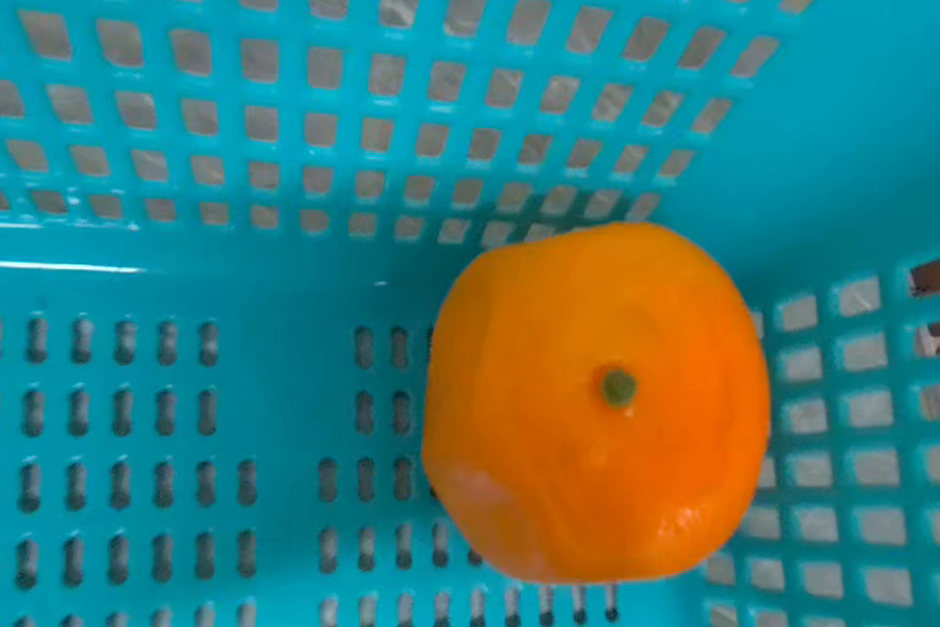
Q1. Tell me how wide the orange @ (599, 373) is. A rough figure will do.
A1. 7 cm

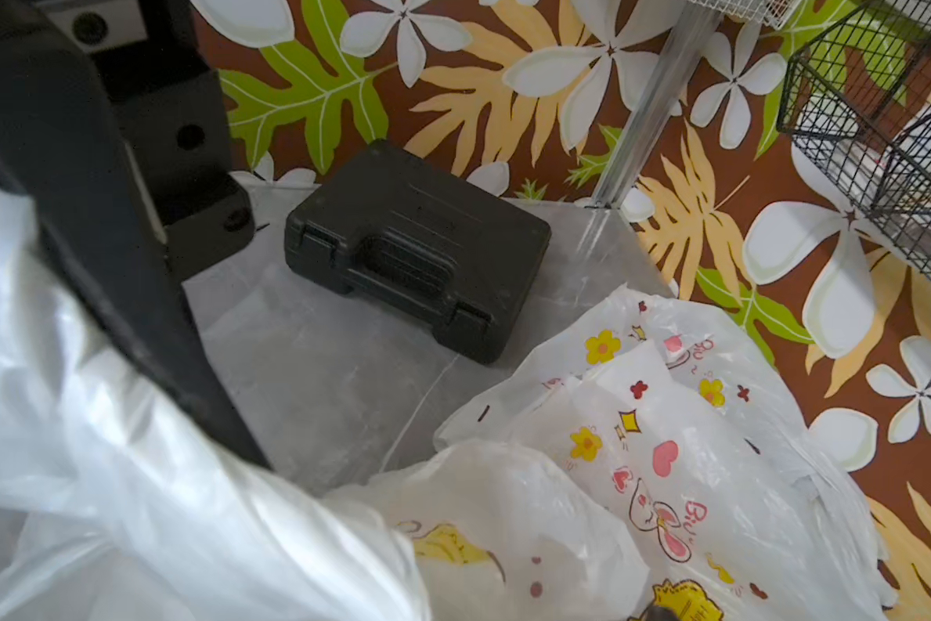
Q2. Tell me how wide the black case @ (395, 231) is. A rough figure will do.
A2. 23 cm

